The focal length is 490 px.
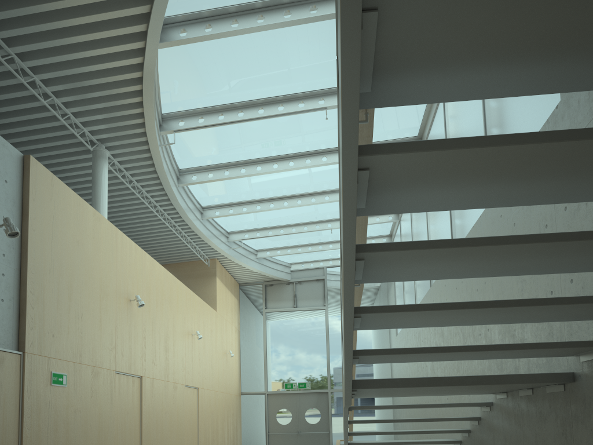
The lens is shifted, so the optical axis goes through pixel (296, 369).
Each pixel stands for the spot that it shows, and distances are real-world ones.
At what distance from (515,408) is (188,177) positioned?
7227 millimetres

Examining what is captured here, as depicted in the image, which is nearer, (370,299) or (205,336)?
(205,336)

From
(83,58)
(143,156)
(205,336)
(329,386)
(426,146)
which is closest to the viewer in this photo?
(426,146)

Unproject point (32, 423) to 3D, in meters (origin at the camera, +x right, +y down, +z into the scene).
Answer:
(-2.67, 0.54, 4.96)

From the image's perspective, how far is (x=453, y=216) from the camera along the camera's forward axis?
6729mm

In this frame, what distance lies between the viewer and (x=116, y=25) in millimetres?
4999

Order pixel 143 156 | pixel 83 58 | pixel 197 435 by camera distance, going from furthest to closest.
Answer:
pixel 197 435 > pixel 143 156 > pixel 83 58

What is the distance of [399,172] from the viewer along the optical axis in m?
1.70

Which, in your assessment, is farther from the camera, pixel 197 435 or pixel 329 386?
pixel 329 386

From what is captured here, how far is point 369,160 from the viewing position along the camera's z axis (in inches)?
63.4

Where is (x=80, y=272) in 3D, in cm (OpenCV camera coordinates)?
(-264, -119, 600)

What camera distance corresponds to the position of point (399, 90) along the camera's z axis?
4.94ft

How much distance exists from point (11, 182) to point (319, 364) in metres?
11.2

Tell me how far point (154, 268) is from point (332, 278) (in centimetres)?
805

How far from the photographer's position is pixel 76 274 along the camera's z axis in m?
5.91

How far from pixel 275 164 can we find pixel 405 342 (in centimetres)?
506

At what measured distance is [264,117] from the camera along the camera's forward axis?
23.8 feet

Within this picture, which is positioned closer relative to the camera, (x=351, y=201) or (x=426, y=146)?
(x=426, y=146)

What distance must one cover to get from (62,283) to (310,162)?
5196 mm

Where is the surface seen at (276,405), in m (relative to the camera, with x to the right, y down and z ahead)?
(-0.63, 1.13, 15.45)

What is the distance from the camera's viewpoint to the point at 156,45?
5.23 metres

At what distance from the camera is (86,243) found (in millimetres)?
6184

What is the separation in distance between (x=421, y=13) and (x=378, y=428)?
1426 cm
